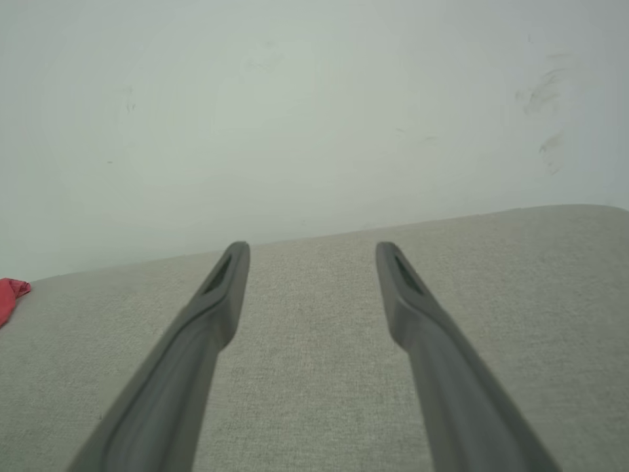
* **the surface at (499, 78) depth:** 52.6 cm
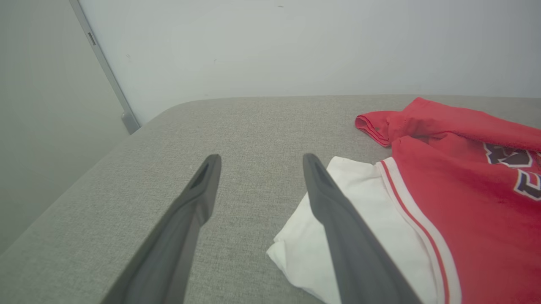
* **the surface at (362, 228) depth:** 6.4 cm
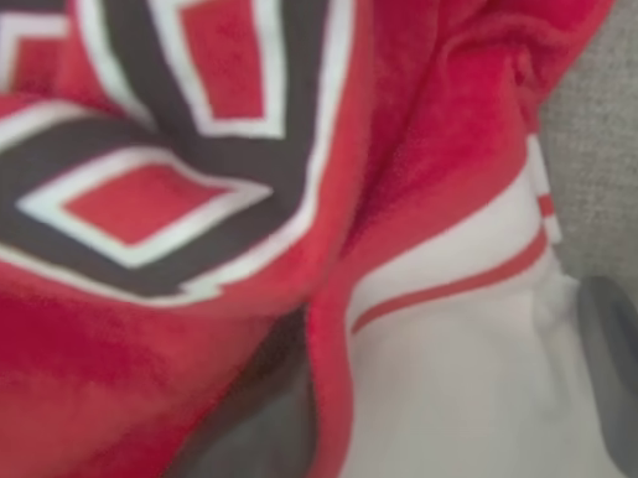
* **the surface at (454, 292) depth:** 9.1 cm
